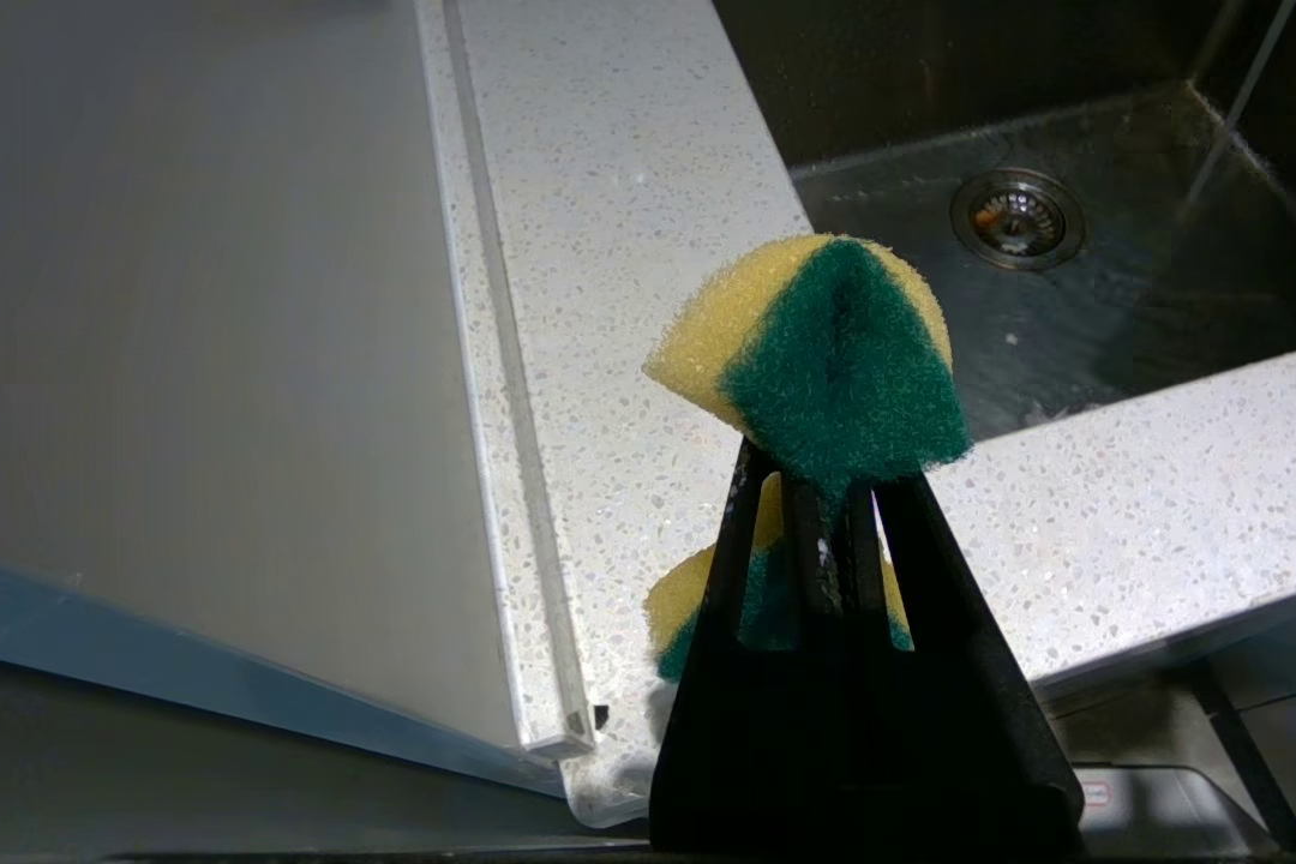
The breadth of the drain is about 11.7 cm.
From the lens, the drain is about 69.6 cm away.
